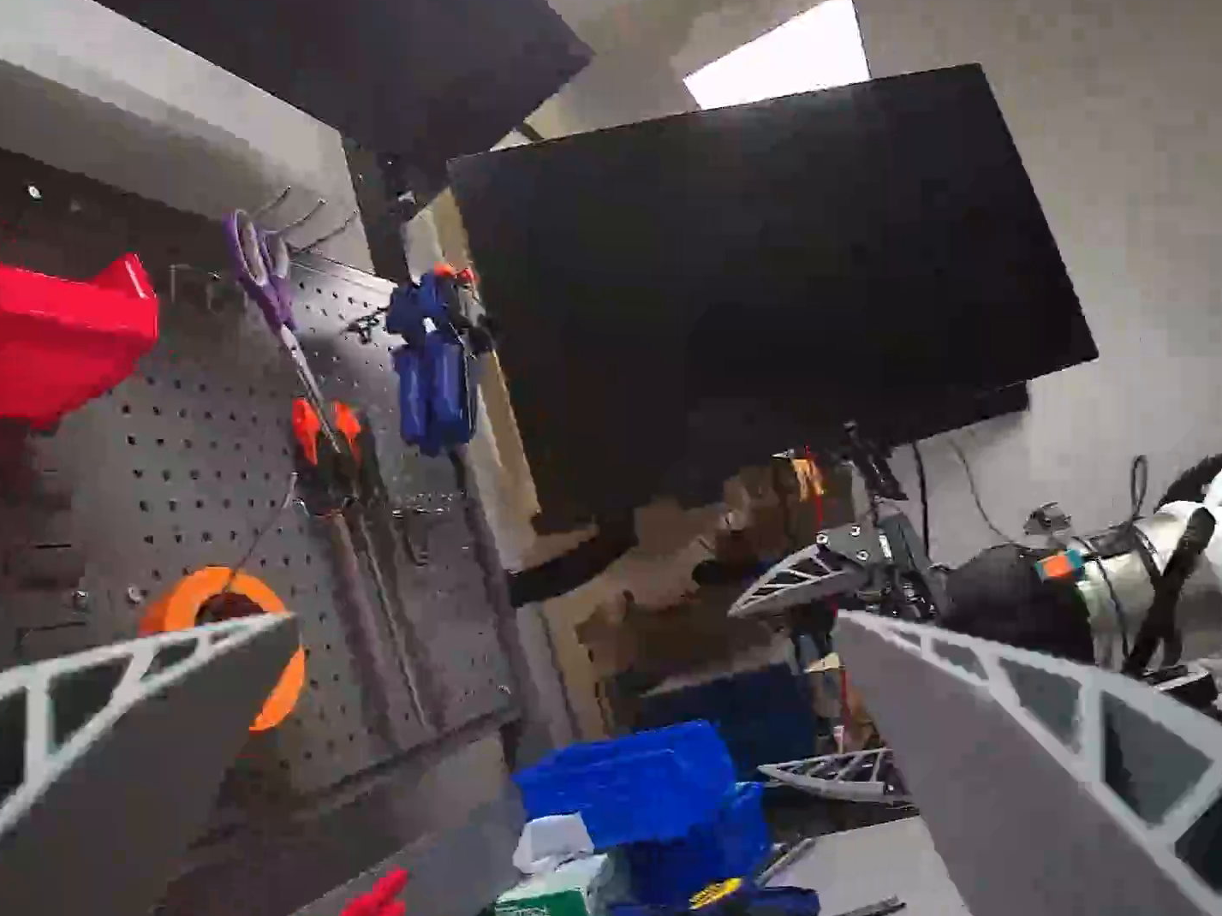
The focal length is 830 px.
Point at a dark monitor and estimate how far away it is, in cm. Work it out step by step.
Location: (712, 288)
Edges: (731, 107), (823, 449)
Apparent span = √((823 - 731)² + (449 - 107)²) = 354 px
True span ≈ 35.8 cm
Distance from the camera = focal length × true span / apparent span = 830 × 35.8 / 354 = 83.9 cm
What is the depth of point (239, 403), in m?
0.69
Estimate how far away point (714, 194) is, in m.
0.81
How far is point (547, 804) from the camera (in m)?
0.77
